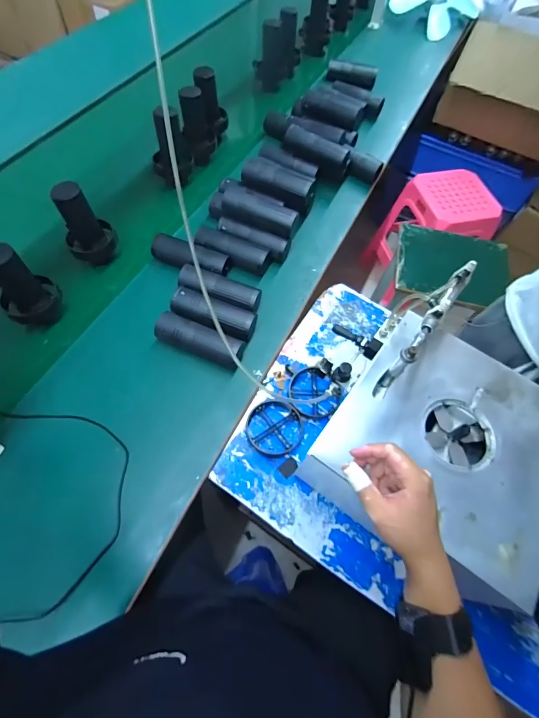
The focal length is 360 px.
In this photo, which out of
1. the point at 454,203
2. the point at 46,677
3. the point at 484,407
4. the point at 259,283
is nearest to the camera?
the point at 46,677

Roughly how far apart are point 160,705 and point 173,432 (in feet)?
1.414

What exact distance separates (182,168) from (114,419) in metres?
0.645

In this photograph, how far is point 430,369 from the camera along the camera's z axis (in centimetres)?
54.3

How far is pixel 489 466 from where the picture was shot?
0.485 metres

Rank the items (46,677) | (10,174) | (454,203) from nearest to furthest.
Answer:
1. (46,677)
2. (10,174)
3. (454,203)

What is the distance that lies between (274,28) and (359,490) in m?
1.306

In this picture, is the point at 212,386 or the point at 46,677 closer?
the point at 46,677

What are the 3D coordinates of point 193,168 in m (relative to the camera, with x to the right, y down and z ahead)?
(-0.194, -0.488, 0.912)

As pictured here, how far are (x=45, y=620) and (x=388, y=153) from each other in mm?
1304

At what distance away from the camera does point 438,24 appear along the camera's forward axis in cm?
148.3

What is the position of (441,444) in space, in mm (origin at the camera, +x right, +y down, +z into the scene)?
(258, 128, 535)

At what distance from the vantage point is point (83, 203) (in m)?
0.688

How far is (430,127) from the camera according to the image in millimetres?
1591

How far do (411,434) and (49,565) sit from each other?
1.905 ft

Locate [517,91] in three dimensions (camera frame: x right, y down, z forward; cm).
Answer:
(91.4, -98.3, 131.3)

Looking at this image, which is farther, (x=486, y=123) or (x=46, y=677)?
(x=486, y=123)

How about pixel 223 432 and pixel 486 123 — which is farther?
pixel 486 123

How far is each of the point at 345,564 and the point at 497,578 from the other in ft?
0.698

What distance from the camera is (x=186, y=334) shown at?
64.4 cm

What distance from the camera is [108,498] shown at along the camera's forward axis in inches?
23.20

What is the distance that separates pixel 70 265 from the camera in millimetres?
806

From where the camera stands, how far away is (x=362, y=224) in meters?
1.881
